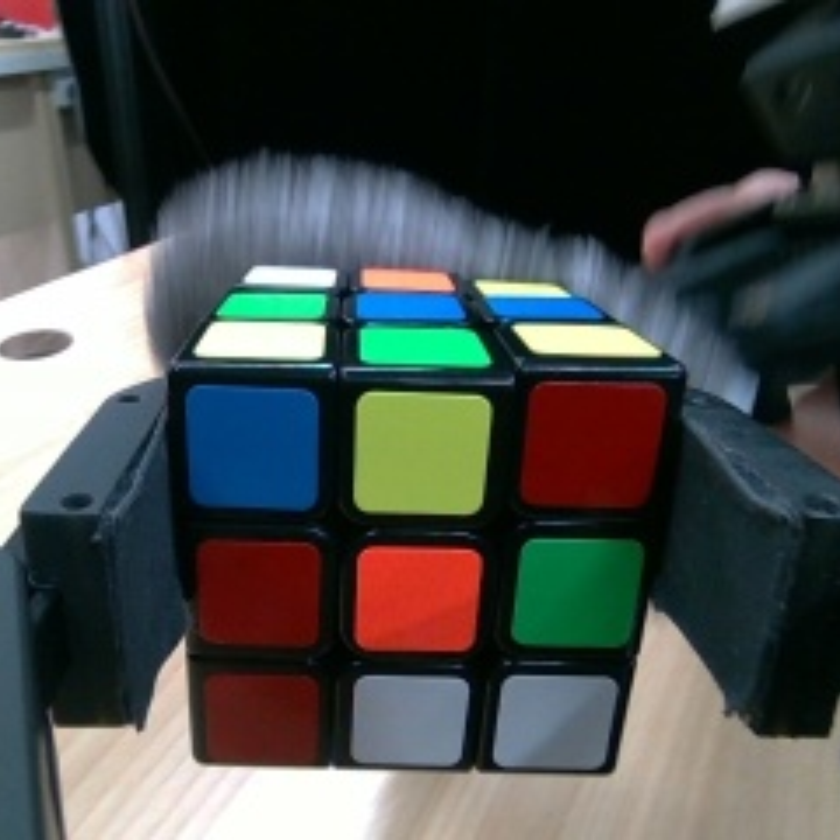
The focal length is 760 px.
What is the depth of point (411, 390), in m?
0.089
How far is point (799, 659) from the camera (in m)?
0.074
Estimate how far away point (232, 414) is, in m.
0.090
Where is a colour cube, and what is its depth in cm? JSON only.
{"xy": [421, 414], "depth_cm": 9.0}
